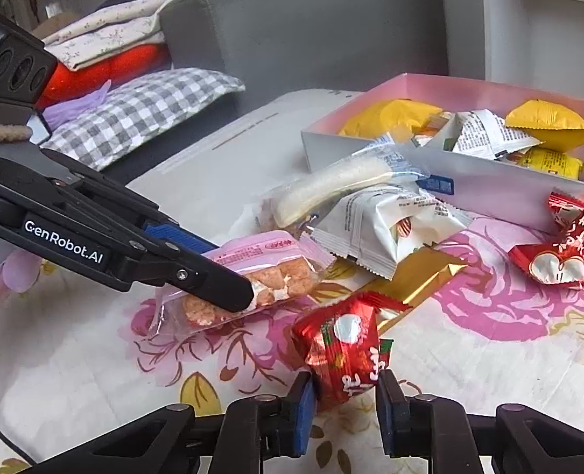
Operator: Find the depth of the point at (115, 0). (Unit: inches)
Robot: 79.2 in
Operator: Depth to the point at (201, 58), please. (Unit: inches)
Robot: 25.6 in
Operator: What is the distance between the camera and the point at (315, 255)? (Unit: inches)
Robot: 9.2 in
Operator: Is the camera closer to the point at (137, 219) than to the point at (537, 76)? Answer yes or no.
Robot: Yes
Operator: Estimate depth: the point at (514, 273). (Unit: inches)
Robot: 8.5 in
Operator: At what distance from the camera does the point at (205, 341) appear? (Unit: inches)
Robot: 9.1 in
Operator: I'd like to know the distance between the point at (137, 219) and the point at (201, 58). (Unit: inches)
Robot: 21.0 in
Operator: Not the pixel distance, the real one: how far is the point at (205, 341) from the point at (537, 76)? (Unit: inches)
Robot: 49.2 in
